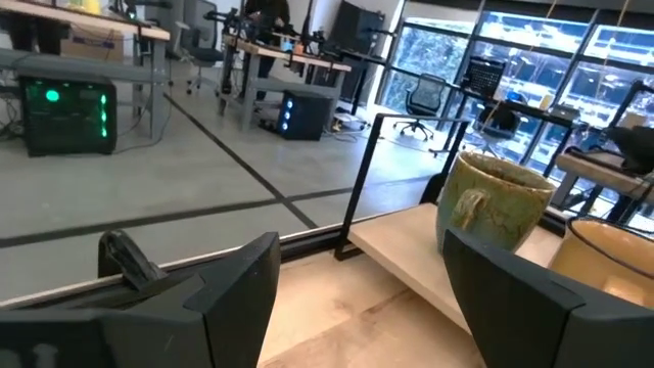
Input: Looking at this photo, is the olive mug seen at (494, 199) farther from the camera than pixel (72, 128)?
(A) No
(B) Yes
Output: A
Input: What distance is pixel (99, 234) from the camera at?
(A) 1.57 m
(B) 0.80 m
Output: A
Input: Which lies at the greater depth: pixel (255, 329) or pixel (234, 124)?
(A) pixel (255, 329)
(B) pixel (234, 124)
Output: B
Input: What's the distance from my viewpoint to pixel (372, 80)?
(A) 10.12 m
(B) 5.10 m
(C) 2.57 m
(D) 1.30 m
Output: B
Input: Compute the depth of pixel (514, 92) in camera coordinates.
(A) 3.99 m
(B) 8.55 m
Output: A
